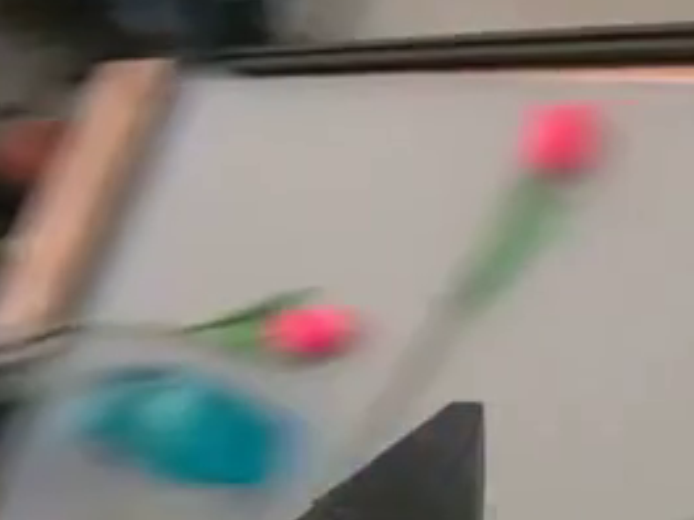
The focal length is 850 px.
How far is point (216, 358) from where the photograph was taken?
2.273 feet

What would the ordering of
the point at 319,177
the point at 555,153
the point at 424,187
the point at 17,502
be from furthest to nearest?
1. the point at 17,502
2. the point at 319,177
3. the point at 424,187
4. the point at 555,153

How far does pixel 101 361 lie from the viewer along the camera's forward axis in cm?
78.2

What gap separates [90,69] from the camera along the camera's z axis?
8.422 feet

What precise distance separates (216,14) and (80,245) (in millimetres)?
1791

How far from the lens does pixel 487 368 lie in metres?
0.520

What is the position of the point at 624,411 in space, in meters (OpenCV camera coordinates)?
(0.152, 0.083, 0.447)

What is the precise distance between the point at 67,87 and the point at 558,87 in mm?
2238

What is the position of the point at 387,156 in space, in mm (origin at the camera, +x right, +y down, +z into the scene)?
(34, -78, 657)

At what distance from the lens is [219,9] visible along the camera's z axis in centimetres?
253.8

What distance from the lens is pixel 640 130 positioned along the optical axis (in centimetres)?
51.3

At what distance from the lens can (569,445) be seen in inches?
18.21

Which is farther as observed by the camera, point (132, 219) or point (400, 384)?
point (132, 219)

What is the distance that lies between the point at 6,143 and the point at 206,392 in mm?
1601

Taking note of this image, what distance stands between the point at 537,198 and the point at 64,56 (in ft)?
7.617

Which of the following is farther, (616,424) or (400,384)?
(400,384)

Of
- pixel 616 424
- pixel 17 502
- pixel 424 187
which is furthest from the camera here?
pixel 17 502

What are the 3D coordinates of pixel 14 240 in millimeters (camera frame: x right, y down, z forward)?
(-689, -39, 2028)

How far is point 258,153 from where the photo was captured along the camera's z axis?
0.762m

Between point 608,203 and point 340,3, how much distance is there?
1967 millimetres

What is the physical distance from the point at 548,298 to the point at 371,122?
0.240 meters

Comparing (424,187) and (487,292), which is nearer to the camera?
(487,292)

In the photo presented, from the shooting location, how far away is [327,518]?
7.3cm
